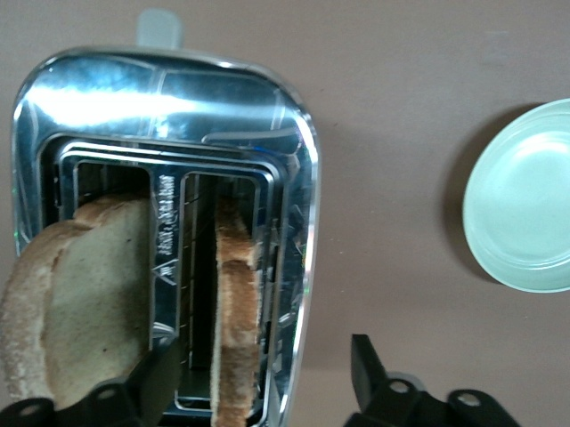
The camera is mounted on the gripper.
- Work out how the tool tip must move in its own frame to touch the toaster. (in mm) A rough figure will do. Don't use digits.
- Thirty-nine millimetres left, one hundred four millimetres up and six millimetres forward
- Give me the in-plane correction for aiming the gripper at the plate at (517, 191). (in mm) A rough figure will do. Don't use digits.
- Two hundred forty-nine millimetres right and seventy-two millimetres up
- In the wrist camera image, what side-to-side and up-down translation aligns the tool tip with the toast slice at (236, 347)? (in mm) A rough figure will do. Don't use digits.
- Eleven millimetres left and ten millimetres up
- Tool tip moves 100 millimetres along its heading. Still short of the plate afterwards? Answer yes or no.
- Yes
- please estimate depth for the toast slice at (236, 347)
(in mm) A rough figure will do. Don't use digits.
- One hundred forty-four millimetres
